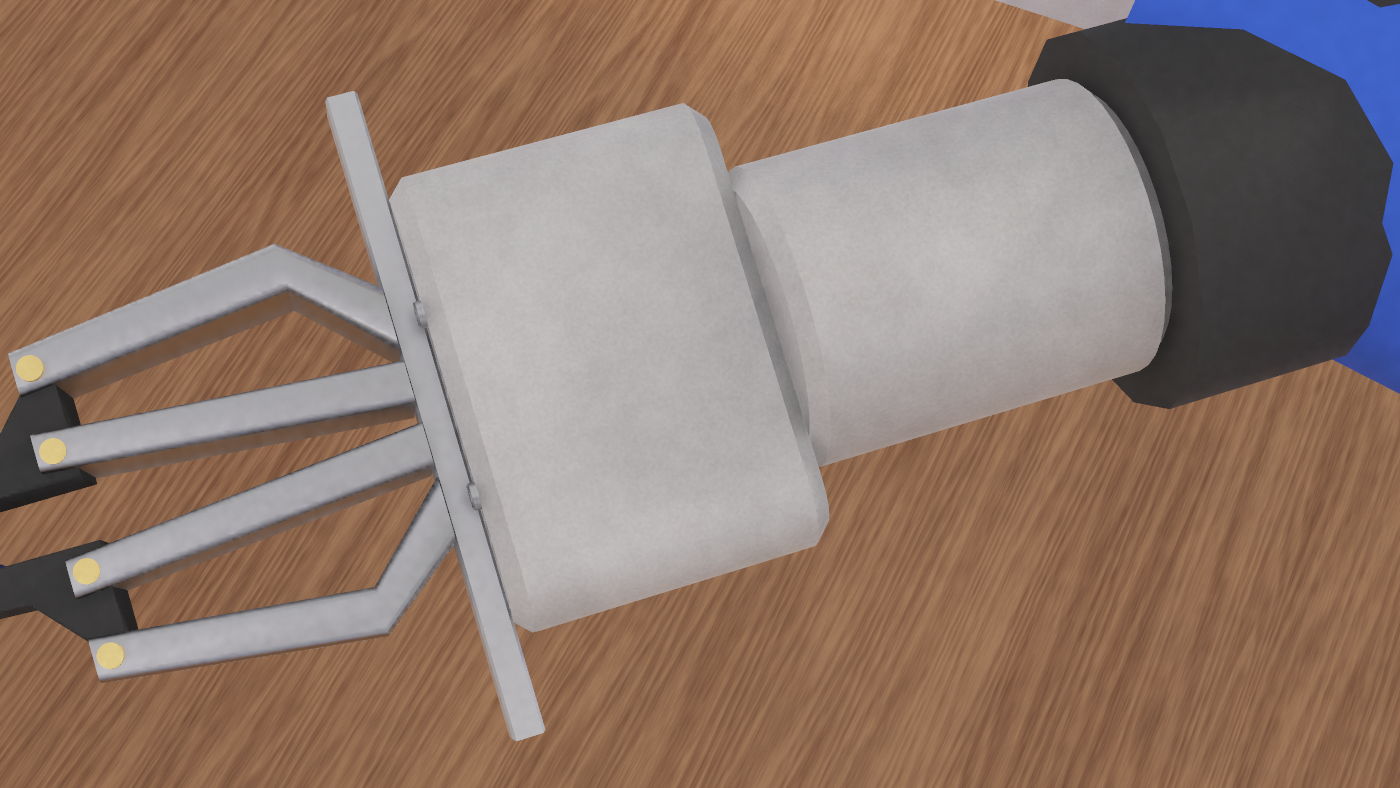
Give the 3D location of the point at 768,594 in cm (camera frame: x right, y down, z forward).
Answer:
(4.2, 12.2, 126.5)

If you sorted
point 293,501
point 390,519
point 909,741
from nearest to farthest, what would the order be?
point 293,501, point 909,741, point 390,519

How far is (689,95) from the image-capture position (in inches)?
58.37

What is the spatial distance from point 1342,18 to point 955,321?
90 mm

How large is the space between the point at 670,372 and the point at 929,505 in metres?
0.94

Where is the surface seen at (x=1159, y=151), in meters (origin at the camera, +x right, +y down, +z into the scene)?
(0.082, -0.043, 0.374)

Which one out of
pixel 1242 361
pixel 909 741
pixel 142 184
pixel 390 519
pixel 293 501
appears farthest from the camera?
pixel 142 184

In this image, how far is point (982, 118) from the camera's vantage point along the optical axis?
1.267ft

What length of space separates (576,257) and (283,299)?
53 millimetres

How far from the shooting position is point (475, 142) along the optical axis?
146.4cm

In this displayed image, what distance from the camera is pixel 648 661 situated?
1.24m

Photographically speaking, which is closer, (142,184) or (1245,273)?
(1245,273)

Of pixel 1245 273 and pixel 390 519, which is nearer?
pixel 1245 273

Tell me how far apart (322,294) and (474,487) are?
1.72 inches

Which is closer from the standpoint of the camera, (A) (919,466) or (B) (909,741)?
(B) (909,741)

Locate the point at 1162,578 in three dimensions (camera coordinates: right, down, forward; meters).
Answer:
(0.280, 0.112, 1.264)

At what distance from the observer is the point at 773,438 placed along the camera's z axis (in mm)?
376

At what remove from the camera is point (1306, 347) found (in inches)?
15.48

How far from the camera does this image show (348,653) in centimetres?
125.1

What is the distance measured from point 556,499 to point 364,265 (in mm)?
1063

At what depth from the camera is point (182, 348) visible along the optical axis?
0.38 meters

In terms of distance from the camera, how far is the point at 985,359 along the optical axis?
377mm

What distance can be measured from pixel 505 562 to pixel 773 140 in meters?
1.11
